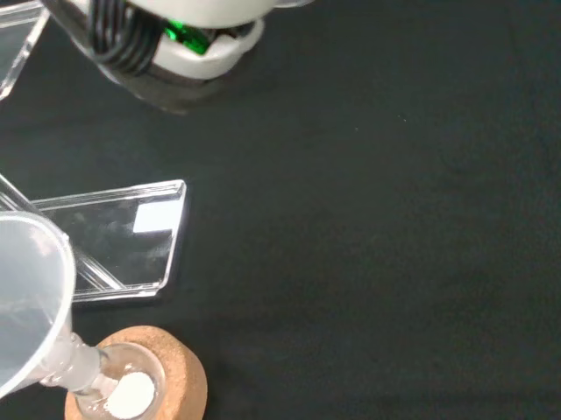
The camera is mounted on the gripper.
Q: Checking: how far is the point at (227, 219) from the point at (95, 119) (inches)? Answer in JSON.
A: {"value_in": 8.2}
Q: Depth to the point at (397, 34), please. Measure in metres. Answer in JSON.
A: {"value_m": 0.477}
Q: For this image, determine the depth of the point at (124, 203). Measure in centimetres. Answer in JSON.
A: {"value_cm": 45.6}
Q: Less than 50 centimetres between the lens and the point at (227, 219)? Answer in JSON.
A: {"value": true}
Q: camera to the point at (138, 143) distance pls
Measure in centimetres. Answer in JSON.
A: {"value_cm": 49.6}
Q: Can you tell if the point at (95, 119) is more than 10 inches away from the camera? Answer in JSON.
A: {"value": true}
